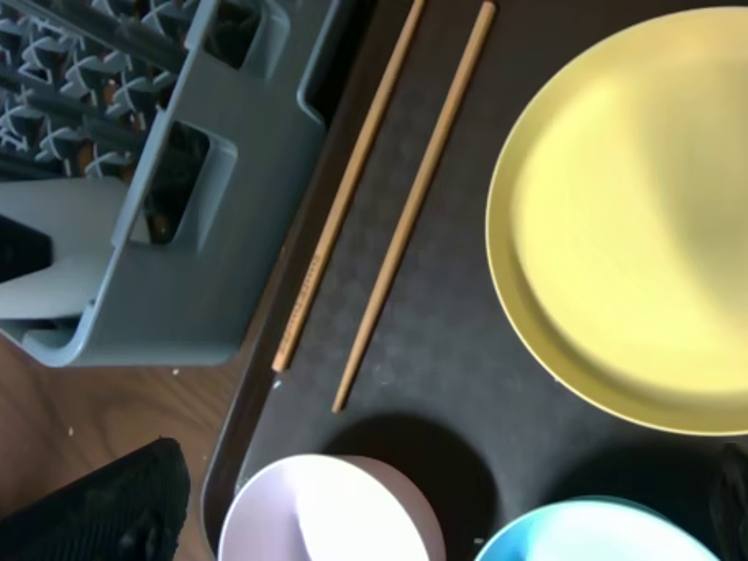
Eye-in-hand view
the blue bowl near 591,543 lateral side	Right.
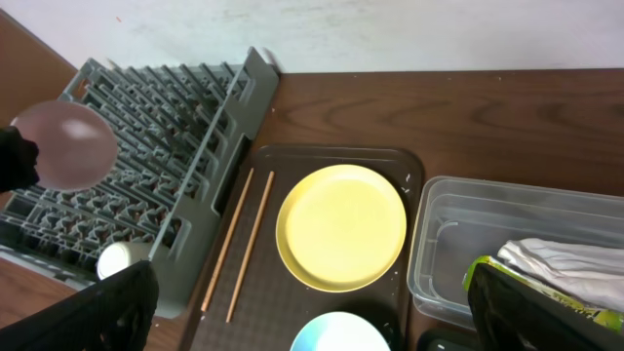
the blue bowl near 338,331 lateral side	Right.
